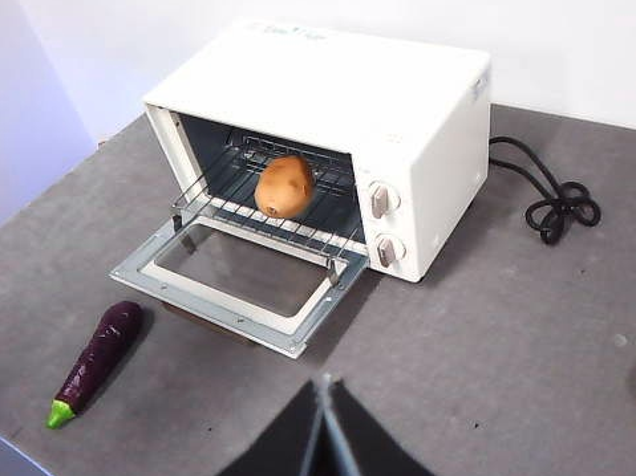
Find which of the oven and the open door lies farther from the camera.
The open door
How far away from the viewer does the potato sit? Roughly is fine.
About 676 mm
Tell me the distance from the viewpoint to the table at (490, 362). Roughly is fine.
About 642 mm
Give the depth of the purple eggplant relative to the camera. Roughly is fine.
About 690 mm
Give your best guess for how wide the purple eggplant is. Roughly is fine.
About 42 mm
